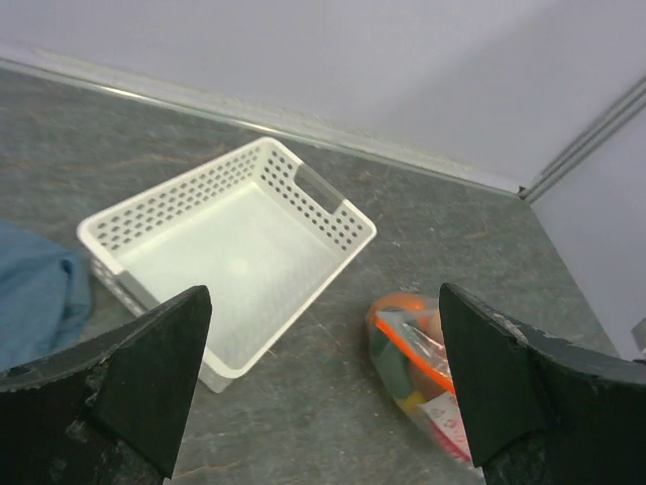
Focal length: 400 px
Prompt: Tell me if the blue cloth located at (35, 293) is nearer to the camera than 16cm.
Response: no

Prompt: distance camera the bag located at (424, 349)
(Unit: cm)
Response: Depth: 39cm.

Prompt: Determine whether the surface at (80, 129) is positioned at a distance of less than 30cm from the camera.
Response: no

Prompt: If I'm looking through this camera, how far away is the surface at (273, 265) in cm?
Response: 53cm.

